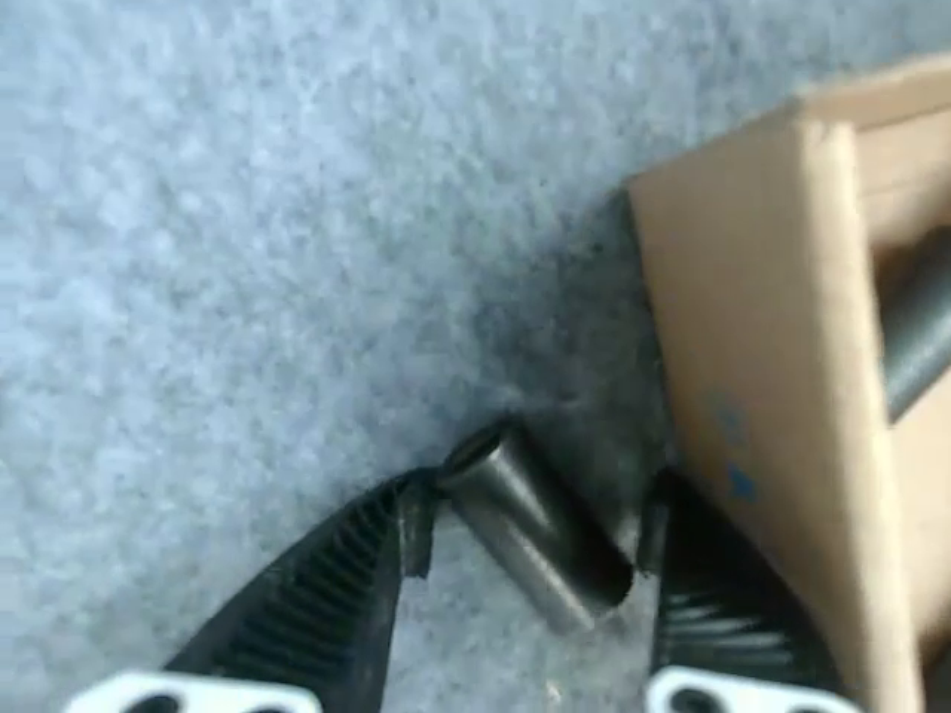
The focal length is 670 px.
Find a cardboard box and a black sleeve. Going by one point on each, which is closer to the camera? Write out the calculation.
Cardboard box: at (751, 329), depth ≈ 8.1 cm
Black sleeve: at (543, 536), depth ≈ 10.3 cm
Depths: 8.1 < 10.3
Closer: cardboard box
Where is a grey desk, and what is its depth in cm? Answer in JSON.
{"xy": [225, 223], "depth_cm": 10.7}
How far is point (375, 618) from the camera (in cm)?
9.1
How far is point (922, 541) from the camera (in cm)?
12.7
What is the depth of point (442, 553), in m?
0.119
